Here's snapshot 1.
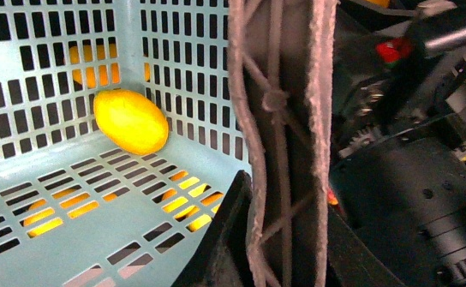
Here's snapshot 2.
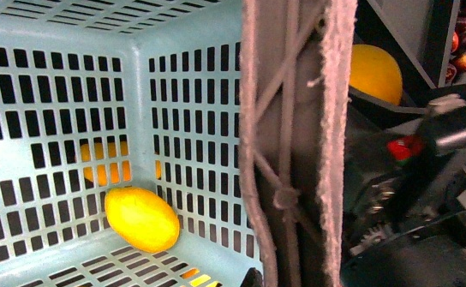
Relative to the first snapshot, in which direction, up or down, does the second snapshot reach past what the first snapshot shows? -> up
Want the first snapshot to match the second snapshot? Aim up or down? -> up
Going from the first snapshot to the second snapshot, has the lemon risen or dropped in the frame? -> dropped
